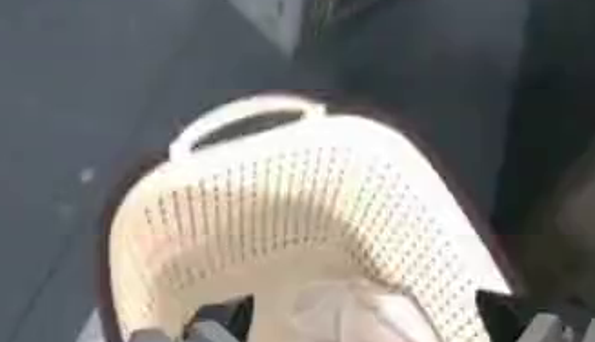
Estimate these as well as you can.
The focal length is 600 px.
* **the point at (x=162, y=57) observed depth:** 0.92 m.
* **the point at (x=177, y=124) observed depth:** 0.85 m.
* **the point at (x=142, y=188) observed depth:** 0.53 m.
